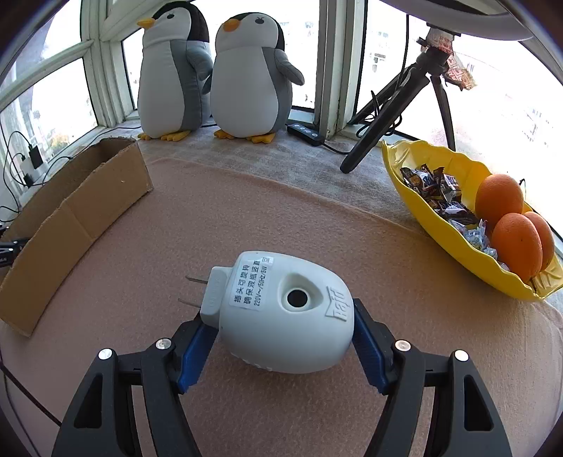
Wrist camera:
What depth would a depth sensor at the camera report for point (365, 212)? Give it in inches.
~7.8 inches
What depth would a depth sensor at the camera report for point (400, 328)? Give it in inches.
~5.0 inches
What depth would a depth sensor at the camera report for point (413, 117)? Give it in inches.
~10.6 inches
